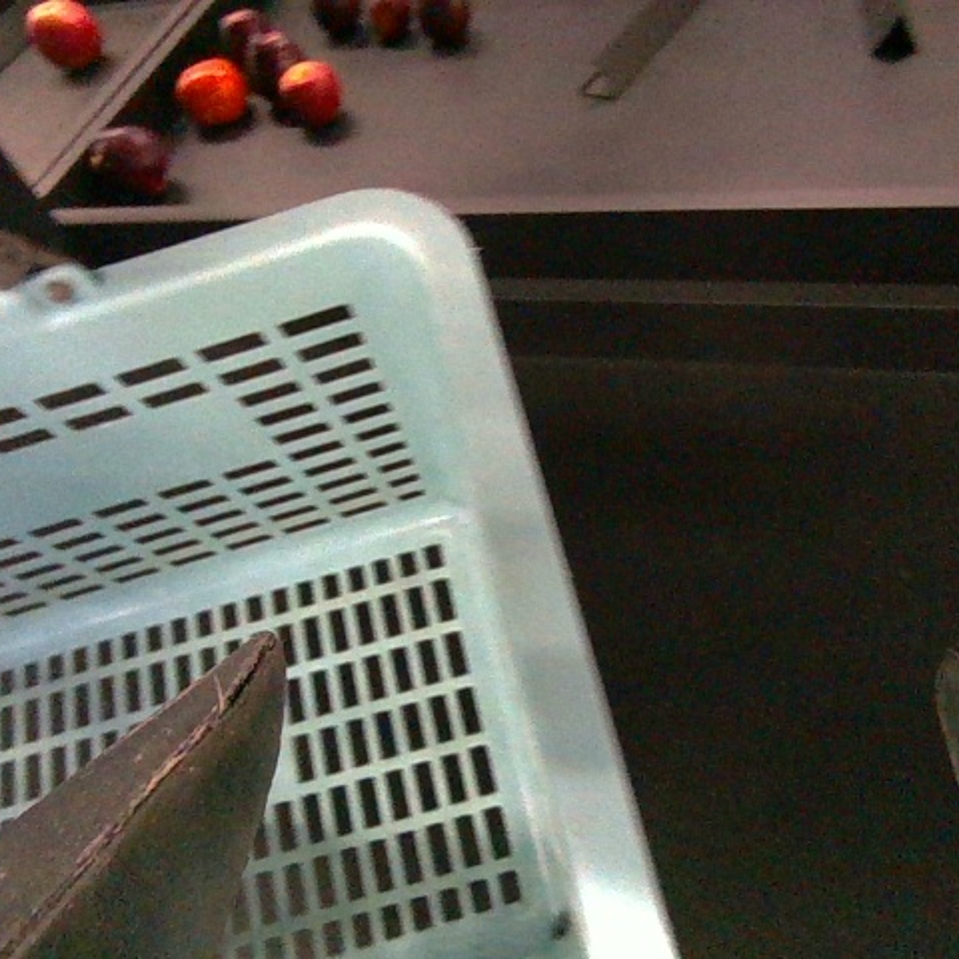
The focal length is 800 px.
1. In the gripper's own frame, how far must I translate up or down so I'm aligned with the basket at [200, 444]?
7.0 cm down
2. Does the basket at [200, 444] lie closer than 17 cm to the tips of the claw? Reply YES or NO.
NO
